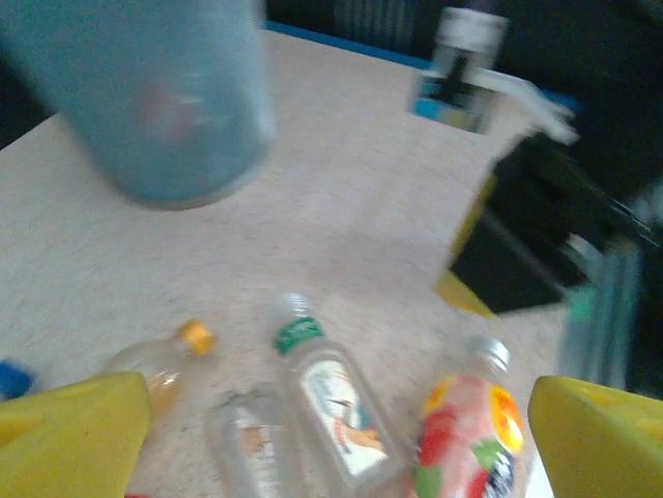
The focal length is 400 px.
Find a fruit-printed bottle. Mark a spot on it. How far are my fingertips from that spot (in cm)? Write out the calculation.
Where the fingertips would meet: at (336, 396), depth ~ 9.3 cm
Fruit-printed bottle: at (470, 443), depth ~ 25.6 cm
Forward = object depth - fingertip depth = 25.6 - 9.3 = 16.3 cm
Right of the fingertips ~ 8.8 cm
Down from the fingertips ~ 9.1 cm
Distance = sqrt(forward**2 + right**2 + down**2) = sqrt(16.3**2 + 8.8**2 + 9.1**2) = 20.6 cm
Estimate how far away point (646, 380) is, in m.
0.338
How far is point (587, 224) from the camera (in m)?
0.169
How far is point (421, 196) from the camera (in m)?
0.467
